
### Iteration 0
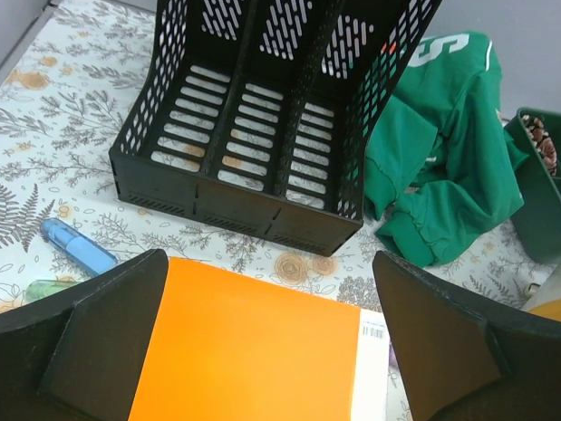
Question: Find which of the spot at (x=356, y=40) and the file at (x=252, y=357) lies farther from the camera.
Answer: spot at (x=356, y=40)

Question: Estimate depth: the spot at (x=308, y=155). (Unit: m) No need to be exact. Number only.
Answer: 0.49


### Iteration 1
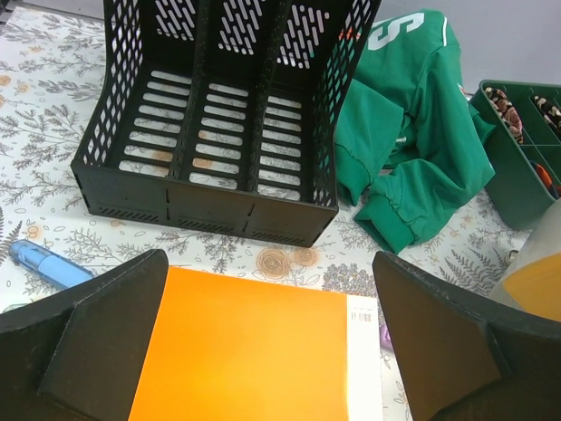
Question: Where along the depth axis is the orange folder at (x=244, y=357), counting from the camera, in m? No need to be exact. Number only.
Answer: 0.34

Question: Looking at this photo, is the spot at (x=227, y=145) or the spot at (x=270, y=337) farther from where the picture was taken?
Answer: spot at (x=227, y=145)


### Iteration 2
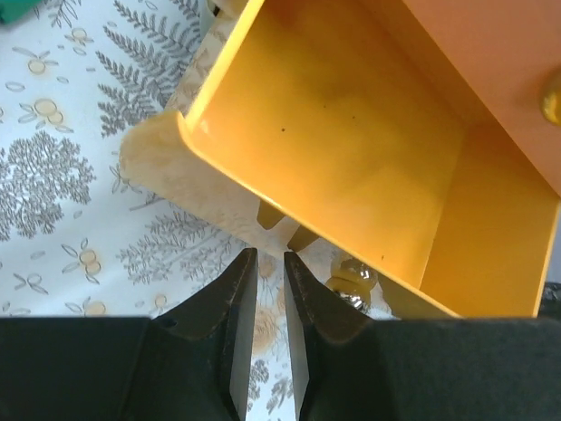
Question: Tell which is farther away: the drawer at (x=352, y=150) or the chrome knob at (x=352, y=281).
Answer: drawer

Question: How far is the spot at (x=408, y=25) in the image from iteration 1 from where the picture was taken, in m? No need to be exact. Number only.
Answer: 0.49


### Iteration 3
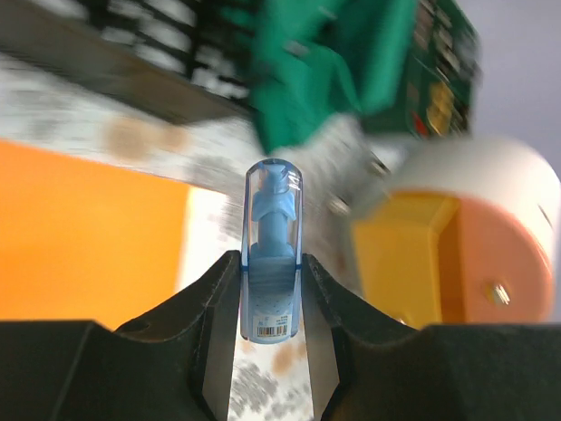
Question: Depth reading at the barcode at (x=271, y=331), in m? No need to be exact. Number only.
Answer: 0.14

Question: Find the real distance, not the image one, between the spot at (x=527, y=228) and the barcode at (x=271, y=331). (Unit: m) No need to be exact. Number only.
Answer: 0.31

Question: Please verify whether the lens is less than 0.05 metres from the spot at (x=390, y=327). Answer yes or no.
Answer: no

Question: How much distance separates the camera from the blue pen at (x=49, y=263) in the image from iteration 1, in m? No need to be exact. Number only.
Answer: 0.33

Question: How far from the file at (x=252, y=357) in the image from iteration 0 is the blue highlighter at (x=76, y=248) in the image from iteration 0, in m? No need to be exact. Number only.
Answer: 0.20

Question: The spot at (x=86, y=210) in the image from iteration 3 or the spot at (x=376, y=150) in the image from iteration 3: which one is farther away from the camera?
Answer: spot at (x=376, y=150) in the image from iteration 3

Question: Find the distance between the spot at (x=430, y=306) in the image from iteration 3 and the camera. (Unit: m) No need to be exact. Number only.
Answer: 0.34

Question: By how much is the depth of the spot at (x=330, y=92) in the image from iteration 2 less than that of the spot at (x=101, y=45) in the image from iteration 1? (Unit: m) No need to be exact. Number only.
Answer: 0.30

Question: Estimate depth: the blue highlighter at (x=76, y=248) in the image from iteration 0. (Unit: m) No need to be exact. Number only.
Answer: 0.34

